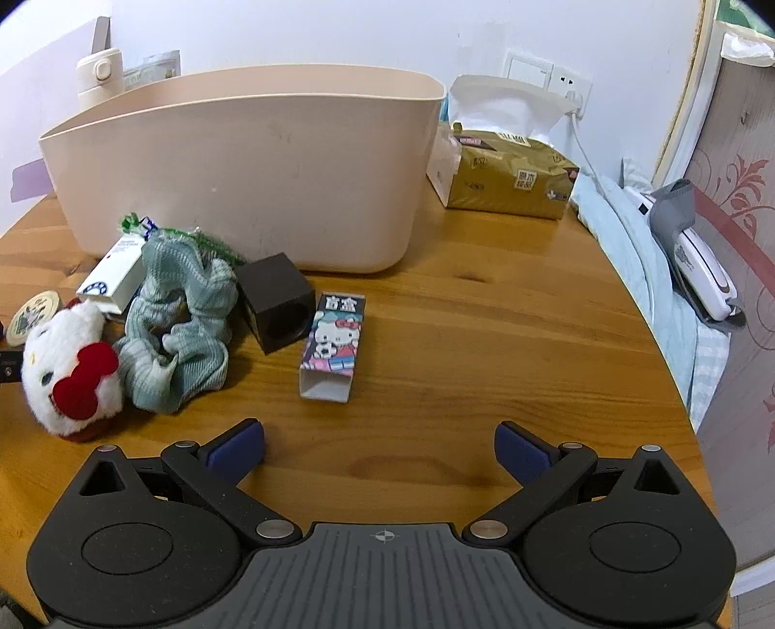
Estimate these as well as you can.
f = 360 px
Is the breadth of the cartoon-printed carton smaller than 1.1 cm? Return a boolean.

false

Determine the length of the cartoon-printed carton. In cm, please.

5.4

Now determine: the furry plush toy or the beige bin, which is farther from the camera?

beige bin

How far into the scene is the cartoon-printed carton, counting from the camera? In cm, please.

15.2

